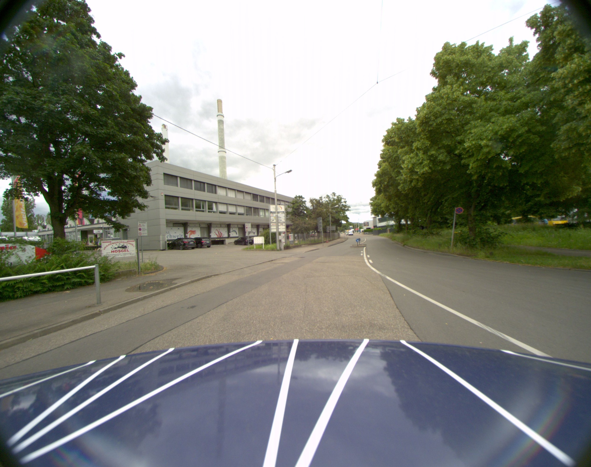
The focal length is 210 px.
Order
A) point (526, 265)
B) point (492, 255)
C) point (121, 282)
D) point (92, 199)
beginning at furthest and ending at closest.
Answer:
1. point (492, 255)
2. point (92, 199)
3. point (526, 265)
4. point (121, 282)

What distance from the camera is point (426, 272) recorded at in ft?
27.1

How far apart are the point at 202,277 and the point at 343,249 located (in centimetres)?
1789

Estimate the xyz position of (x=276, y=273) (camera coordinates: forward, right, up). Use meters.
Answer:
(9.33, -0.90, -1.72)

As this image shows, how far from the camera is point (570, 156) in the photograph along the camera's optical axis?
7955 millimetres

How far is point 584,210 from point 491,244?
43.4 feet

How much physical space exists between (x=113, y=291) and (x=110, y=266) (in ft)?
6.68

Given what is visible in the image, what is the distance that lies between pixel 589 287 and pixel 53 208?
17.7m

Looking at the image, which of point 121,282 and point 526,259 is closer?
point 121,282

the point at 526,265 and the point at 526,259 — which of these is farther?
the point at 526,259

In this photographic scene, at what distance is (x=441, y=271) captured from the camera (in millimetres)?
8375

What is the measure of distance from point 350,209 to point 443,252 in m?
54.9

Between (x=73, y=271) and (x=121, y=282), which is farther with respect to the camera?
(x=121, y=282)

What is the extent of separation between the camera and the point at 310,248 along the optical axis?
28145 mm

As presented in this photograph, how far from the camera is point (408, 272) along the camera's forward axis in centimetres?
819

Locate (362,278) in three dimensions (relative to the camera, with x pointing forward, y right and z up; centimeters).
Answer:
(742, 234, -151)

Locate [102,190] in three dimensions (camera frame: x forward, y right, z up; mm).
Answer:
(10760, -10045, 2370)

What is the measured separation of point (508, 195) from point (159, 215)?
3614 cm

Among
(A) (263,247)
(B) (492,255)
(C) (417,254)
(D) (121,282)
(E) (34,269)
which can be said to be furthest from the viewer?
(A) (263,247)

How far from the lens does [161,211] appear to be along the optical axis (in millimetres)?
28758

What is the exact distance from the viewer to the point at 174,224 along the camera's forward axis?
3381cm

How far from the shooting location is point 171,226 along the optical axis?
33028 mm

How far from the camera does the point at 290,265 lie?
11.8m
